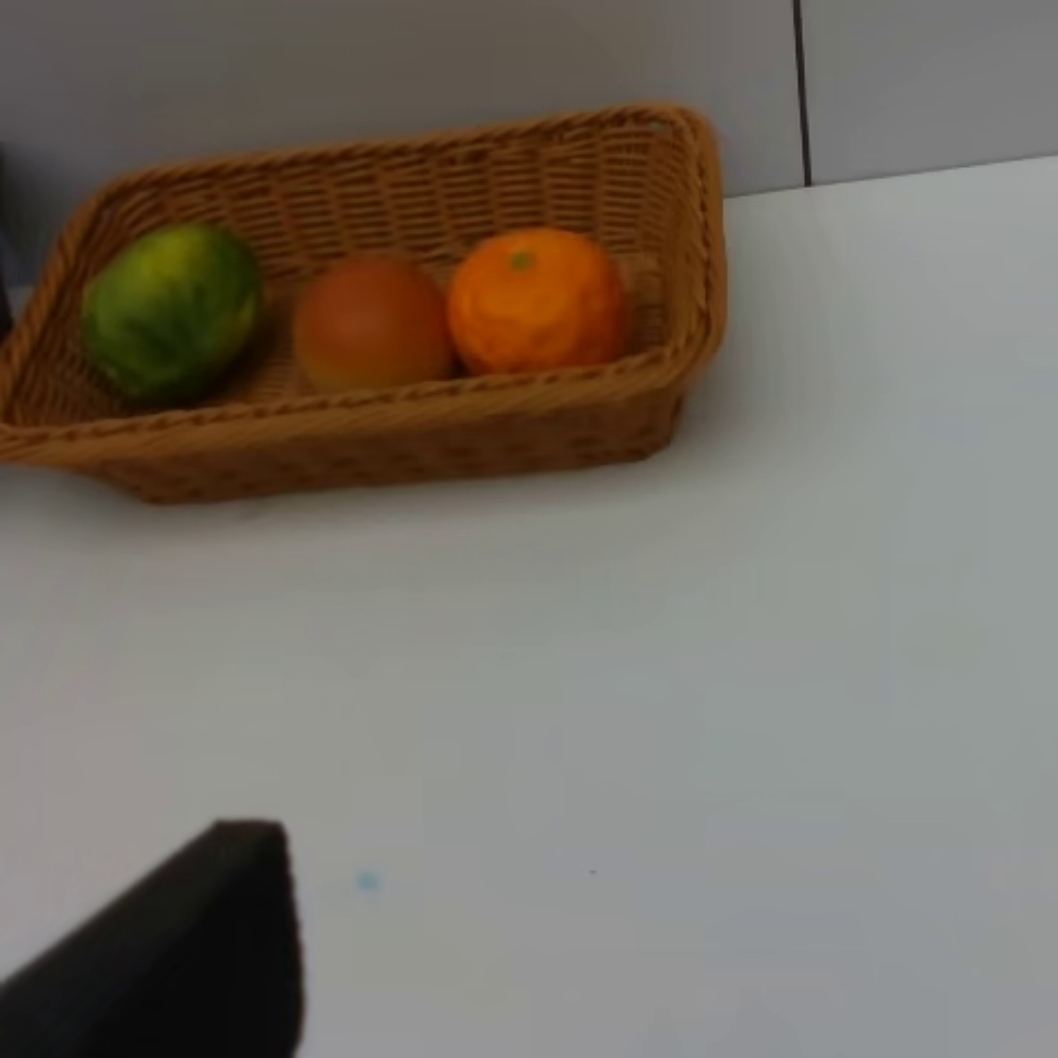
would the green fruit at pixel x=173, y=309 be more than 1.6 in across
Yes

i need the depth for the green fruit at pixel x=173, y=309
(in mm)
573 mm.

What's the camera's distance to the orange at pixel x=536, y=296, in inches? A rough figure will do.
That's 22 in.

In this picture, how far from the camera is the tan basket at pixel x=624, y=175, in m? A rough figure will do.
Roughly 0.65 m from the viewpoint.

